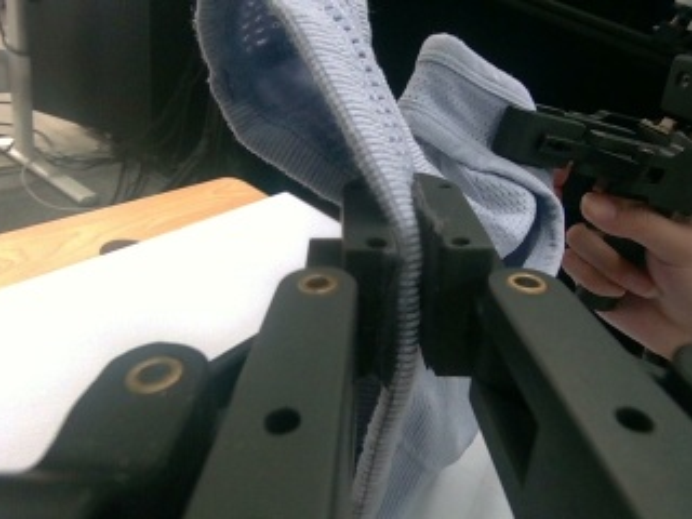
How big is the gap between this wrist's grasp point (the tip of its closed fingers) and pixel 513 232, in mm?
111

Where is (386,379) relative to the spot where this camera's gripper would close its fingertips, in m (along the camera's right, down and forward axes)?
(-0.005, 0.018, -0.014)

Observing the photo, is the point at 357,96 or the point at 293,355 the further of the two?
the point at 357,96

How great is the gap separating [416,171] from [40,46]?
214.3 centimetres

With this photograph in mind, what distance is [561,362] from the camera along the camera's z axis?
0.06 metres

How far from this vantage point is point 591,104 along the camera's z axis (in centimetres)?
102.8

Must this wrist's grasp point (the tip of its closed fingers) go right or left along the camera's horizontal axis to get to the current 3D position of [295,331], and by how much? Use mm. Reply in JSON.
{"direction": "left", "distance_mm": 21}

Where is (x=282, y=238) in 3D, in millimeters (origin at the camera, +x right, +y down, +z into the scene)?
(-77, -25, 575)

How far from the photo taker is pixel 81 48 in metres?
1.70

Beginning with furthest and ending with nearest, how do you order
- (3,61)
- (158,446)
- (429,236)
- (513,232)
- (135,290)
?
(3,61), (135,290), (513,232), (429,236), (158,446)

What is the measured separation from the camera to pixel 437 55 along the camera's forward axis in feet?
0.70

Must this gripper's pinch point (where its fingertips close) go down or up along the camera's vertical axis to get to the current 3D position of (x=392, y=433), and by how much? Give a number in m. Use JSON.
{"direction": "down", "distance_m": 0.031}

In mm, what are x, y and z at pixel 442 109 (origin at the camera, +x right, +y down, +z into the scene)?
(46, -72, 222)

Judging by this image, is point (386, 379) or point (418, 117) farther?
point (418, 117)

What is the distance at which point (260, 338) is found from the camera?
0.07m

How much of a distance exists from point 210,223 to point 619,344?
532 mm

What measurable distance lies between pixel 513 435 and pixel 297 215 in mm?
578

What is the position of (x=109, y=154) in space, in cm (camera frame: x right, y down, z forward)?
(-98.9, -43.9, 199.2)

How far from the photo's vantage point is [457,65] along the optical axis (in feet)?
0.70

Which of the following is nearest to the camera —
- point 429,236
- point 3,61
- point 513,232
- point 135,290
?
point 429,236

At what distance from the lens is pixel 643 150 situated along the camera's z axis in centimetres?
21.2

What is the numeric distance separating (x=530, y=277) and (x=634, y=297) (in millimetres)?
241

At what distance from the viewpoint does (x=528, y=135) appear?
21.8 cm

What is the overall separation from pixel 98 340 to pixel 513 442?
368 mm

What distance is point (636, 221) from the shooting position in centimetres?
22.7

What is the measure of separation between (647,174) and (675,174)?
0.01 metres

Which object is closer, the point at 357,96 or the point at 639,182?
the point at 357,96
